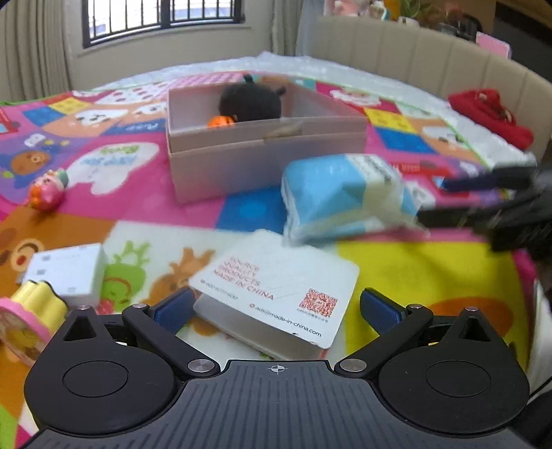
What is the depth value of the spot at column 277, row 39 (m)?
1.820 meters

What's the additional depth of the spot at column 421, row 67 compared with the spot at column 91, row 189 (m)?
0.660 meters

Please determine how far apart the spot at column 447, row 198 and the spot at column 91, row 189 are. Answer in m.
0.401 meters

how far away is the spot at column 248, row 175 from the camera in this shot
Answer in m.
0.219 meters

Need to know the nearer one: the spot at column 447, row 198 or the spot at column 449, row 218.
the spot at column 449, row 218

